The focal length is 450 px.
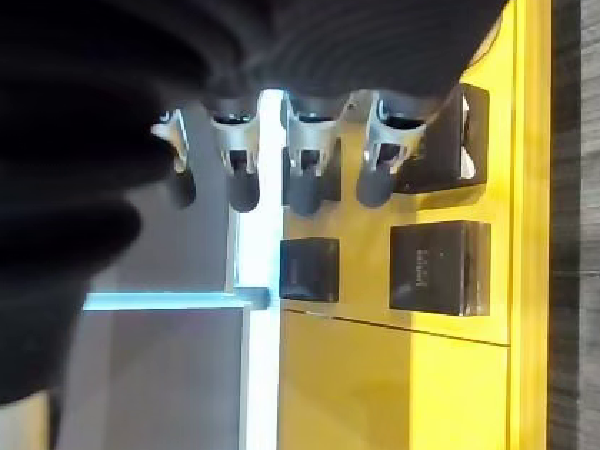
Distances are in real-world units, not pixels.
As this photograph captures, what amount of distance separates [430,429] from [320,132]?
0.430 m

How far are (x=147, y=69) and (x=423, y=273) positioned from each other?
449 millimetres

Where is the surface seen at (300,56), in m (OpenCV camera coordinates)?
(0.000, -0.032, 0.090)

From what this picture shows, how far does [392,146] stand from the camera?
7.03 inches

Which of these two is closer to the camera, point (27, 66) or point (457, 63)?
point (27, 66)

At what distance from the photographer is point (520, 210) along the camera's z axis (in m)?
0.436

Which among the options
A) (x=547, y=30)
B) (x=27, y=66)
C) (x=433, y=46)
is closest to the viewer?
(x=27, y=66)

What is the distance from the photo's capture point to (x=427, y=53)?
96 mm

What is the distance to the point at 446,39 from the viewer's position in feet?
0.305

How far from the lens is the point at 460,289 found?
0.449 meters

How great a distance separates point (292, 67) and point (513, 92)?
1.315 ft

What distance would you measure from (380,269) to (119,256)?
1.633ft

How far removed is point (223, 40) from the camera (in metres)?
0.072

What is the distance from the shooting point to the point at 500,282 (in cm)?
44.6

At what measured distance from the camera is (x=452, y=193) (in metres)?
0.472

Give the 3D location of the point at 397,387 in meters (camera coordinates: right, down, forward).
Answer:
(0.113, 0.191, 0.533)

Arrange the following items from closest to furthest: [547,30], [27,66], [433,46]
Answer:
[27,66]
[433,46]
[547,30]

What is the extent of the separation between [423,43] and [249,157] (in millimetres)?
110

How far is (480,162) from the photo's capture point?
0.450 m

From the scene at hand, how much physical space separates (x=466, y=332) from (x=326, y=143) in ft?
1.155

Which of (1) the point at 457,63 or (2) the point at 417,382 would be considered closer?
(1) the point at 457,63

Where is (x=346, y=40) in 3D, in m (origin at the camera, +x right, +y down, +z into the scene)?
(0.008, -0.034, 0.087)

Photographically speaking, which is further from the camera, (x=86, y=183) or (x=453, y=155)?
(x=453, y=155)
